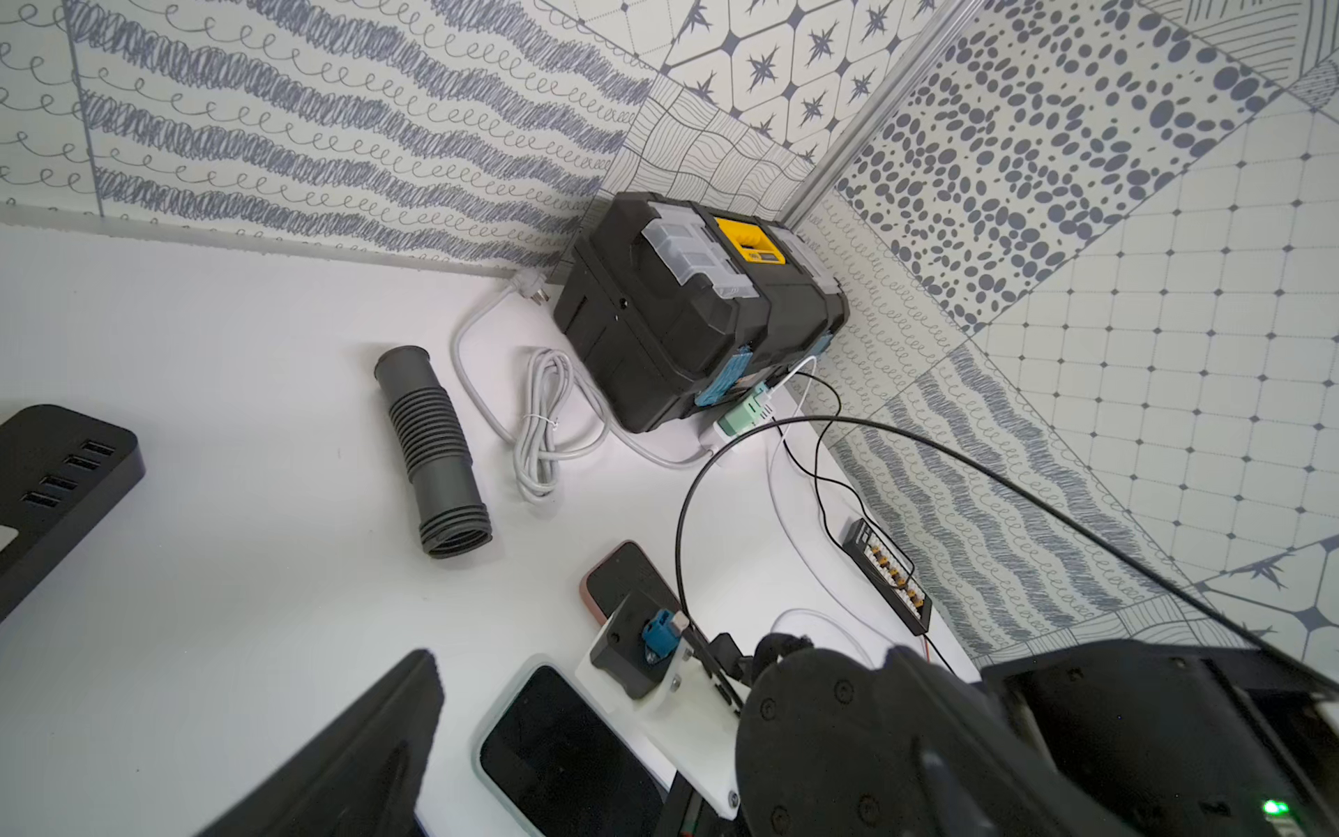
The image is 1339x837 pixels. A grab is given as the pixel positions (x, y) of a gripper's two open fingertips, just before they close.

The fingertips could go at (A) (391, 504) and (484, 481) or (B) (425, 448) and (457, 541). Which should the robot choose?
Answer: A

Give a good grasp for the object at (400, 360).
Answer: [[375, 462], [475, 445]]

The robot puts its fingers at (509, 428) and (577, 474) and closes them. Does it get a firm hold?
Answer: Yes

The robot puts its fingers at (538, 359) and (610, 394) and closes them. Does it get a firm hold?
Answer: No

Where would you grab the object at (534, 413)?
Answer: [[517, 419], [600, 457]]

